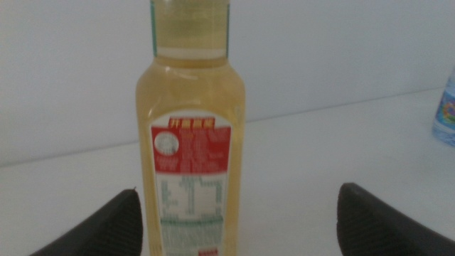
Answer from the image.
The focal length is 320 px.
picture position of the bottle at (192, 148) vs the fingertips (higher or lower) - Higher.
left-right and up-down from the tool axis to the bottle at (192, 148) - Left 2.3cm / up 0.0cm.
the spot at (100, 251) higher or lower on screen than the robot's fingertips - Lower.
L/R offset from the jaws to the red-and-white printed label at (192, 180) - Left 2.4cm.
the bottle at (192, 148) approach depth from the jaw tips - 5.6cm.
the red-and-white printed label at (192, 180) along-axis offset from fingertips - 5.8cm.
